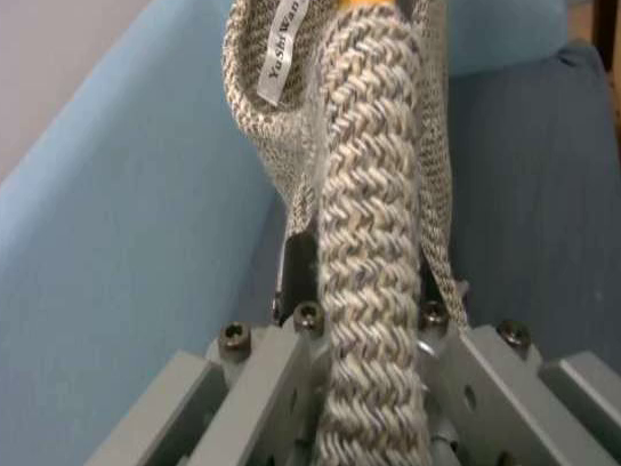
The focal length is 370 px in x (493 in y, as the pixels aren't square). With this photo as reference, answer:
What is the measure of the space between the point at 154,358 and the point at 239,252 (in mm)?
253

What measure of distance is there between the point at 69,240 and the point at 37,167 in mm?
89

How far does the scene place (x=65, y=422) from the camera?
0.493m

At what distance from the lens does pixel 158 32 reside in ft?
2.152

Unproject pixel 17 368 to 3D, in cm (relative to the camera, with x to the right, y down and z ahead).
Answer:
(-36.6, 12.7, 45.6)

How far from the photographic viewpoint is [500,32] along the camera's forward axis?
605 millimetres

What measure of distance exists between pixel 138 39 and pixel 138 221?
23.9 cm

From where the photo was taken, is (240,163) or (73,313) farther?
(240,163)

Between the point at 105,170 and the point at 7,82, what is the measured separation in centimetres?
18.6

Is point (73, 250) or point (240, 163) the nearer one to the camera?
point (73, 250)

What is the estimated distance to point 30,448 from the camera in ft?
1.502

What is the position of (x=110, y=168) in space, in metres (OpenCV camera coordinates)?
(-0.312, -0.075, 0.571)

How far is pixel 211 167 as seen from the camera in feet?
2.449

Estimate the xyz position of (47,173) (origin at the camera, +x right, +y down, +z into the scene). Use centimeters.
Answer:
(-37.1, -6.3, 51.5)

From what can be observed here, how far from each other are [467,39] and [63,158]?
64.9cm

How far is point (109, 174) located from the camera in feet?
1.868

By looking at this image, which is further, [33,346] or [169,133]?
[169,133]

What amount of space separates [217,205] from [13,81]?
14.18 inches

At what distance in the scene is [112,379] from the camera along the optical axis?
0.551 meters

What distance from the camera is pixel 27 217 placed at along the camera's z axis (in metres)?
0.490

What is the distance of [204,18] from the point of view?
737 millimetres
